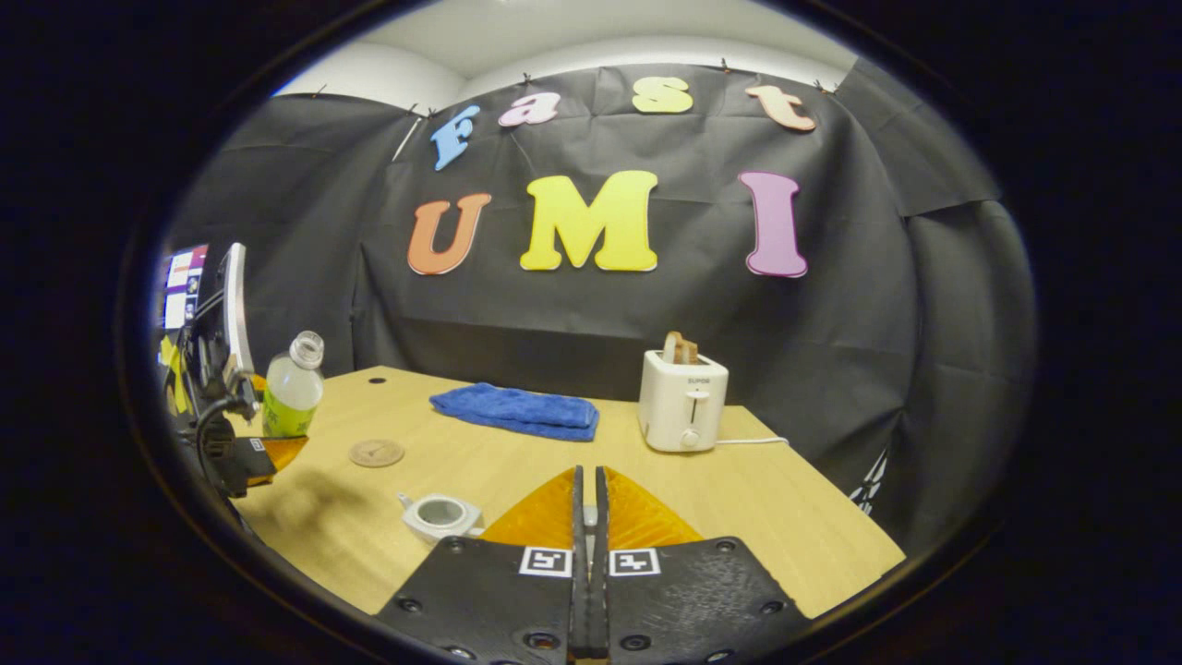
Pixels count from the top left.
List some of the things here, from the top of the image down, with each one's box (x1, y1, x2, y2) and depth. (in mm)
- yellow letter: [520, 171, 657, 272]; 652 mm
- pink letter: [739, 171, 807, 278]; 535 mm
- orange letter: [407, 193, 491, 275]; 795 mm
- white toaster: [639, 350, 729, 452]; 433 mm
- blue towel: [429, 382, 599, 441]; 539 mm
- round wooden coaster: [349, 440, 404, 467]; 317 mm
- white mug: [397, 492, 484, 545]; 189 mm

